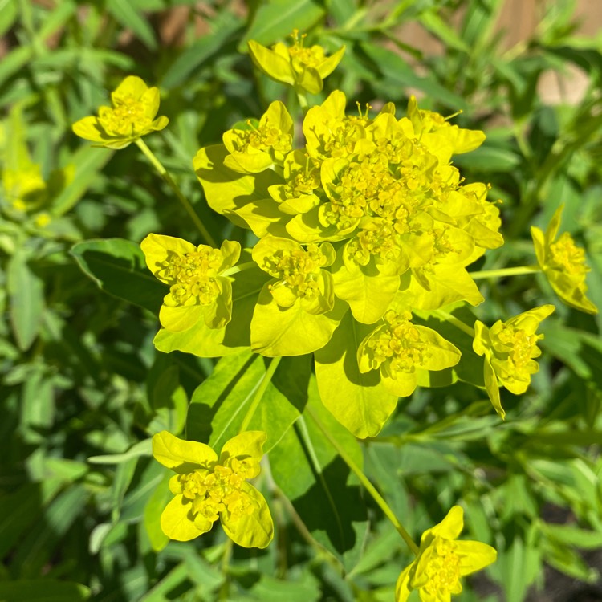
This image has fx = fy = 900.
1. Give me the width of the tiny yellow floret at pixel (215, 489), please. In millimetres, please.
22 millimeters
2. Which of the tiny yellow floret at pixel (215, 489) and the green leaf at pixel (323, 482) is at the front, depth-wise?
The tiny yellow floret
